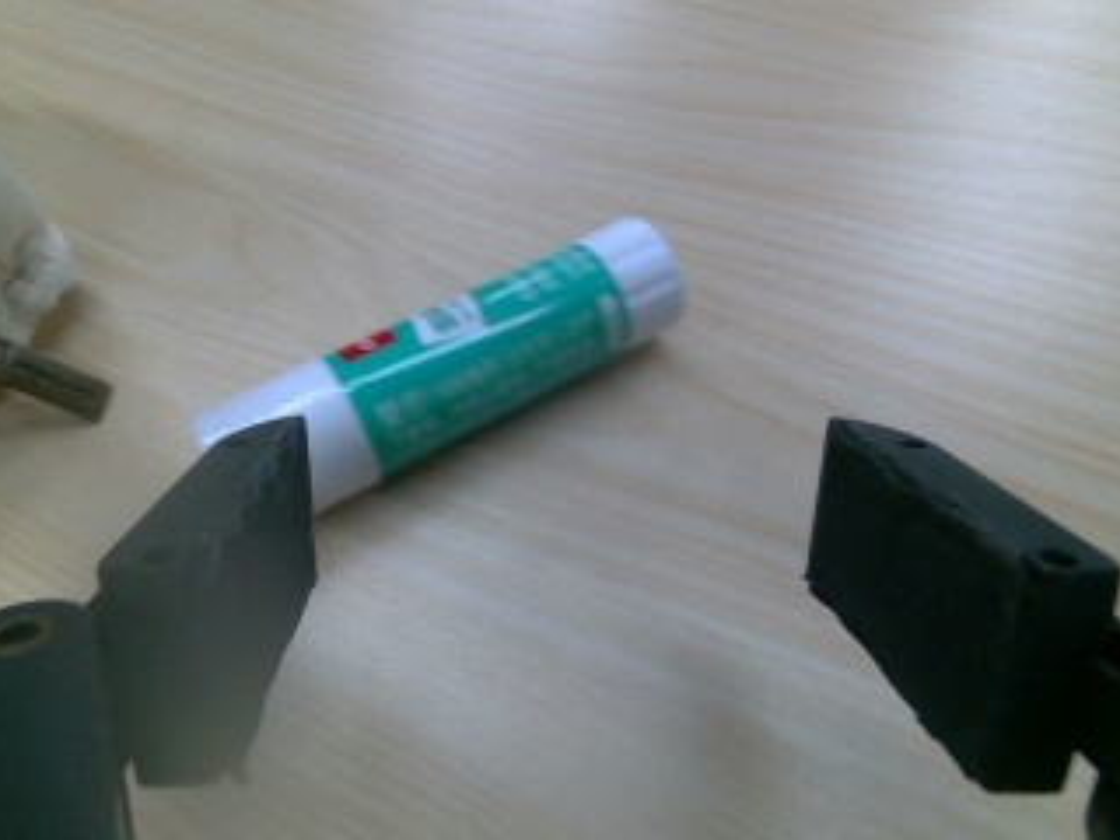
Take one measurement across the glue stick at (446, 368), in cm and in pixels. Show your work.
Actual size: about 2.4 cm
Edge pixels: (420, 313), (474, 427)
Size in pixels = sqrt((474 - 420)^2 + (427 - 313)^2) = 126 px
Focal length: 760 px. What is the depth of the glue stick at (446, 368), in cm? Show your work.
Depth = focal length * actual size / size in pixels = 760 * 2.4 / 126 = 14.5 cm
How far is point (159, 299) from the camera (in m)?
0.183
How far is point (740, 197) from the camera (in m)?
0.200
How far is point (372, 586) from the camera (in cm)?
14.1
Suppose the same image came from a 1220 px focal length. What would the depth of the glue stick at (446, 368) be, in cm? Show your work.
Depth = focal length * actual size / size in pixels = 1220 * 2.4 / 126 = 23.2 cm
